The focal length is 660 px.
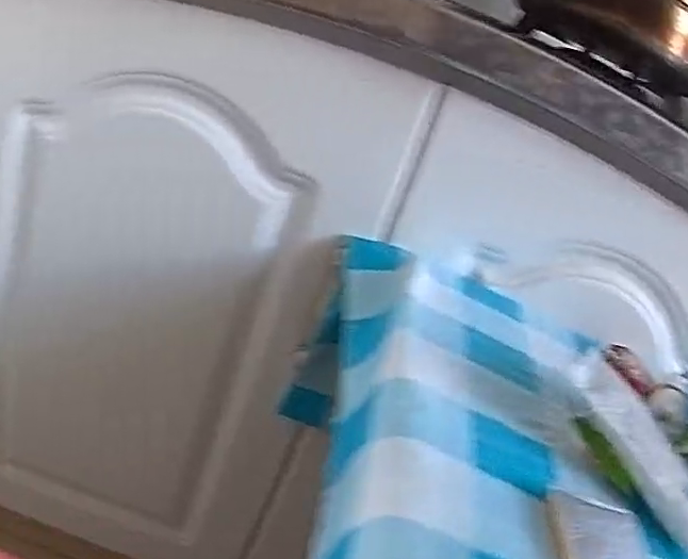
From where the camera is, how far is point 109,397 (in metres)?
0.628

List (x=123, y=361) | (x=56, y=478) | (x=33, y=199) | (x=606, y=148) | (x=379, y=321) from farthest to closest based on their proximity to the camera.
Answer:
(x=56, y=478) → (x=123, y=361) → (x=33, y=199) → (x=606, y=148) → (x=379, y=321)

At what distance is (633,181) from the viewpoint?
1.674 feet

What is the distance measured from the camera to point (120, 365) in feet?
2.011

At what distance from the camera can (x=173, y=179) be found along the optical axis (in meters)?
0.538

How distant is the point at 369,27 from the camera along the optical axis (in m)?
0.462

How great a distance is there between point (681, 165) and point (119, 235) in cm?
48.0

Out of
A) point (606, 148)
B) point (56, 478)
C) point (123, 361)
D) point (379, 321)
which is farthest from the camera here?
point (56, 478)

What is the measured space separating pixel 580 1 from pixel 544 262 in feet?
1.002

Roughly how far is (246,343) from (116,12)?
0.317m

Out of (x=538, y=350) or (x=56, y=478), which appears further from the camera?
(x=56, y=478)

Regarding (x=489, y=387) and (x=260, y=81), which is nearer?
(x=489, y=387)

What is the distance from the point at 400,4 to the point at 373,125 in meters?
0.103

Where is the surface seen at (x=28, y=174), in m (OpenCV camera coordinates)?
(-0.276, -0.107, 0.540)

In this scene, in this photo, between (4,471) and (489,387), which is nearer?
(489,387)

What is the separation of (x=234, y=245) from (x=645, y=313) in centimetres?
37.1

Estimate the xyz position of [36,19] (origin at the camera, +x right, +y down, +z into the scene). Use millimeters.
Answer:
(-241, -237, 486)

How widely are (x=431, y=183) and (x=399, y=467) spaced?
11.56 inches

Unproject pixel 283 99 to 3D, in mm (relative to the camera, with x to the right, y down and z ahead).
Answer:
(-42, -145, 508)

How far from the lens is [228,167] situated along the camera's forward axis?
53.2 centimetres

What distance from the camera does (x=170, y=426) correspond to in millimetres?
637

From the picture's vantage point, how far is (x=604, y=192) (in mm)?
516

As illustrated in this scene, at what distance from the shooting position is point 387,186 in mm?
531
